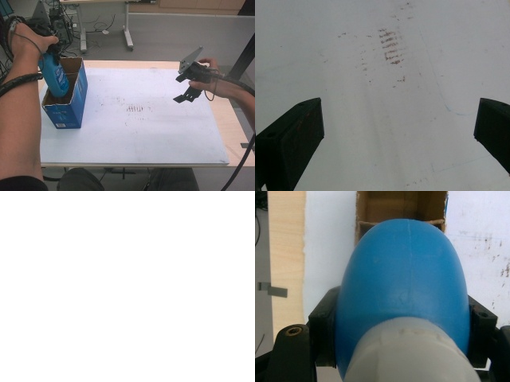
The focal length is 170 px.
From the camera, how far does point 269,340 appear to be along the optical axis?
1.12 meters

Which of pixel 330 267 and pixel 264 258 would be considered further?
pixel 264 258

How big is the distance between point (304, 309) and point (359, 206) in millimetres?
288

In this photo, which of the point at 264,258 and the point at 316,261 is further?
the point at 264,258

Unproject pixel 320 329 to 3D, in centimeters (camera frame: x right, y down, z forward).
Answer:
(-2.6, 1.8, 7.0)

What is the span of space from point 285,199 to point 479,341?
16.76 inches

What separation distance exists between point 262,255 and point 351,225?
3.134 feet

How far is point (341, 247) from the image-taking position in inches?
14.23

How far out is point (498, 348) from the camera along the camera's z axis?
67 mm

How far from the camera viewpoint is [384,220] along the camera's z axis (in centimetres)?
34.8

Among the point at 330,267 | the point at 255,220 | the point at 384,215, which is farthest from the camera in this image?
the point at 255,220

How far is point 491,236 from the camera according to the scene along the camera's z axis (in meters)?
0.36

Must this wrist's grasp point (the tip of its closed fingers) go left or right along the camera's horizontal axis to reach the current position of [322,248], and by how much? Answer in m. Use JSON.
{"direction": "left", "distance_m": 0.134}

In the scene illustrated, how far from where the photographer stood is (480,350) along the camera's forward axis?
0.08 m

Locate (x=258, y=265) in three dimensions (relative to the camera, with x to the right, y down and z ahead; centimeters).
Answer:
(-76.8, -13.1, 104.0)

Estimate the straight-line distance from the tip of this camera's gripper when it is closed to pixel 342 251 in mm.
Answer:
277

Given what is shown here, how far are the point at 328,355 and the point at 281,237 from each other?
1.252 feet

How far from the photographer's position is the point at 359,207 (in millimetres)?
197

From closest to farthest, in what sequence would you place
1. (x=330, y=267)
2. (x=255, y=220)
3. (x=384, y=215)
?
(x=384, y=215)
(x=330, y=267)
(x=255, y=220)

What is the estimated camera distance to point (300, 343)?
6.0cm

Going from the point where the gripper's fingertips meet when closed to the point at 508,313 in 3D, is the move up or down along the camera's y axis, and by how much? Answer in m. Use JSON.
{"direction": "down", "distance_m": 0.051}

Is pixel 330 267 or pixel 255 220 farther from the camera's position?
pixel 255 220

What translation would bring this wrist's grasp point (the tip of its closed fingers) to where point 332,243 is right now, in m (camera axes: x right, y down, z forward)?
(-0.113, -0.097, 0.247)

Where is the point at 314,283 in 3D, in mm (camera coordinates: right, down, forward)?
(-151, -6, 378)

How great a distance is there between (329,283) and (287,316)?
0.452 feet

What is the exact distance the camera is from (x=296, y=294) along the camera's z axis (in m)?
0.39

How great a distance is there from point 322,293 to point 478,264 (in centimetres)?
34.0
